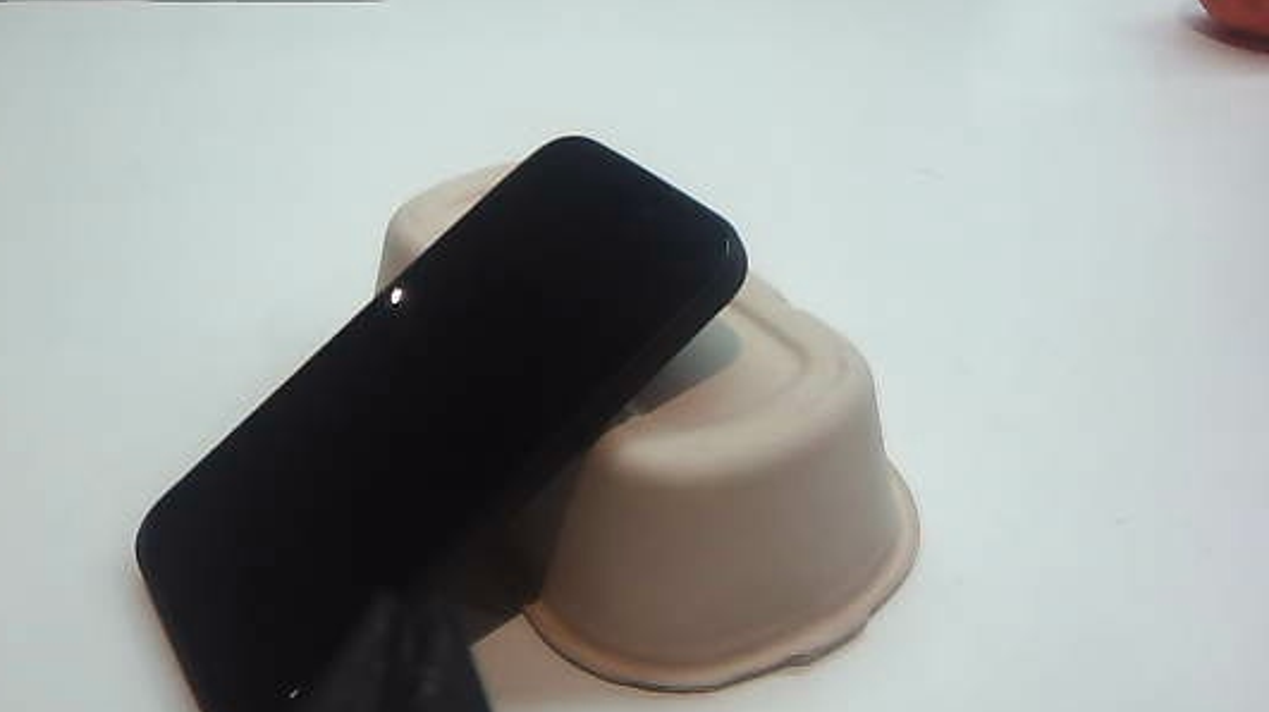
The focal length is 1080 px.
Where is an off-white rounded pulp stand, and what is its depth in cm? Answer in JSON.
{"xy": [744, 510], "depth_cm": 24.7}
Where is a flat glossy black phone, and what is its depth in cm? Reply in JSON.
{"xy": [445, 436], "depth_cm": 25.2}
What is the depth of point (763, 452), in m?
0.247
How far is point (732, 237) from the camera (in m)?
0.261
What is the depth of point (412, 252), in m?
0.326
